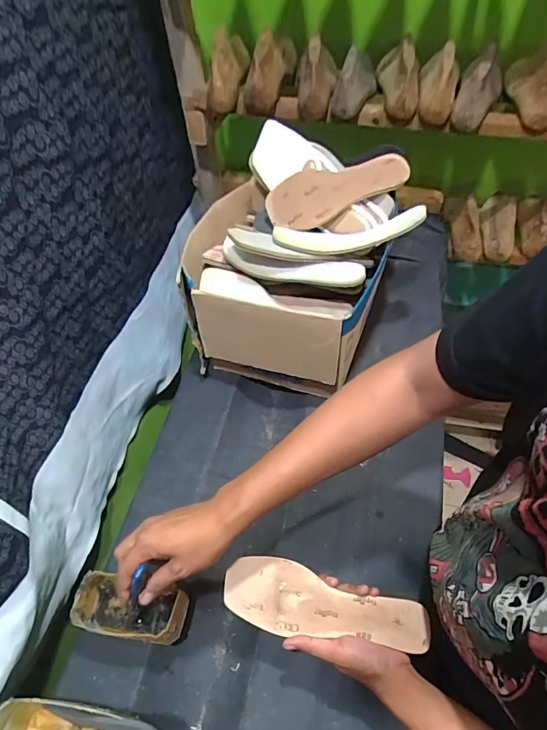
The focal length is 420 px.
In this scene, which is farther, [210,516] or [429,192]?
[429,192]

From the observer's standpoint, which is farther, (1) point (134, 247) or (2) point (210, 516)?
(1) point (134, 247)

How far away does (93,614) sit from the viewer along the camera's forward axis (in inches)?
19.12

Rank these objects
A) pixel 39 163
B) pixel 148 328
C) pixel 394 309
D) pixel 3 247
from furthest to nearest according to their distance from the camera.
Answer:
pixel 148 328, pixel 394 309, pixel 39 163, pixel 3 247

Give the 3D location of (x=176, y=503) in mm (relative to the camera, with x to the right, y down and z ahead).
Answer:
(-147, 221, 609)

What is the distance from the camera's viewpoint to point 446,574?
37.3cm

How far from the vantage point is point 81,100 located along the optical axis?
2.589 feet

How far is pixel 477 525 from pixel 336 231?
1.825ft

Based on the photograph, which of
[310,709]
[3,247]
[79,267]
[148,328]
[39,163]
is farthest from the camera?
[148,328]

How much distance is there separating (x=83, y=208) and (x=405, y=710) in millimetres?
861

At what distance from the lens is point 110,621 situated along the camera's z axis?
479 mm

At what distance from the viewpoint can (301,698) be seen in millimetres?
420

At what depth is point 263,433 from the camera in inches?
28.80

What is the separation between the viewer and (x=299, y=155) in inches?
31.45

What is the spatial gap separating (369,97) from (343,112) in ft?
0.185

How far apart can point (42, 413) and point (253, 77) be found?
67.5 centimetres

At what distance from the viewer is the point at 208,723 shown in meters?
0.433

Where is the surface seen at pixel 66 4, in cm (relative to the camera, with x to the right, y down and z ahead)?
(-28.0, -46.0, 75.3)

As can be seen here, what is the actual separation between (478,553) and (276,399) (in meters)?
0.479

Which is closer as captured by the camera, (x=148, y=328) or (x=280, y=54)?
(x=280, y=54)

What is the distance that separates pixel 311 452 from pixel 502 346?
0.190m

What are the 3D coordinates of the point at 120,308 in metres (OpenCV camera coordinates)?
(-0.307, -0.087, 0.929)

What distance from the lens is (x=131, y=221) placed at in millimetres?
942
